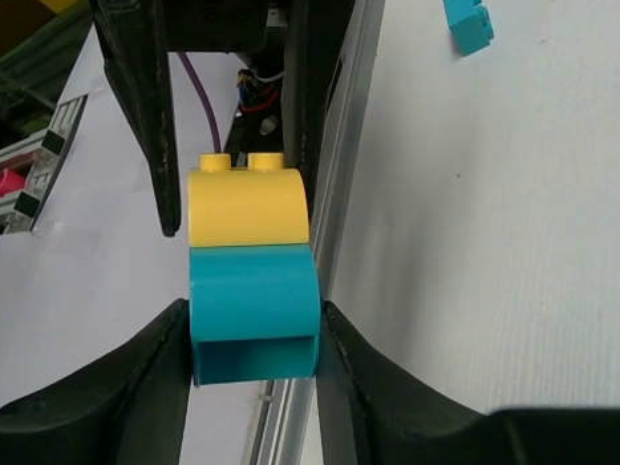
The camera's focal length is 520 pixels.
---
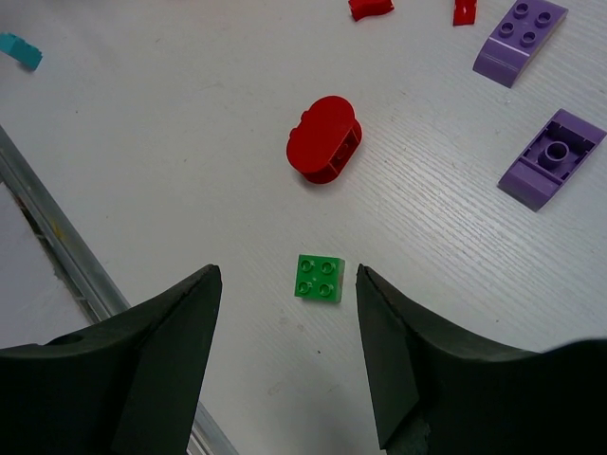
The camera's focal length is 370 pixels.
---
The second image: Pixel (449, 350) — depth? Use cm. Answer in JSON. {"answer_cm": 6.9}
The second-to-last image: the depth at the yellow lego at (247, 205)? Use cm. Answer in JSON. {"answer_cm": 13.9}
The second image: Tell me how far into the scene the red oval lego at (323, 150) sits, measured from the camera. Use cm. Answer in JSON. {"answer_cm": 27.3}
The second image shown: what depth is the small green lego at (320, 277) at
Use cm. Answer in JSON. {"answer_cm": 27.1}
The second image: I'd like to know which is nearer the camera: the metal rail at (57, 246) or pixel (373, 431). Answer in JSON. {"answer": "pixel (373, 431)"}
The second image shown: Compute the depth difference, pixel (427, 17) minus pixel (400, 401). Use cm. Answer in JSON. {"answer_cm": 21.3}
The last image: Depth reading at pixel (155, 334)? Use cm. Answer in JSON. {"answer_cm": 8.5}
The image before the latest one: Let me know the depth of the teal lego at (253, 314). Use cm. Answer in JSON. {"answer_cm": 12.4}
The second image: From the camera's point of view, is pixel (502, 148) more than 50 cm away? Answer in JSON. {"answer": false}
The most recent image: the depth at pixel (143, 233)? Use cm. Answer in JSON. {"answer_cm": 35.4}
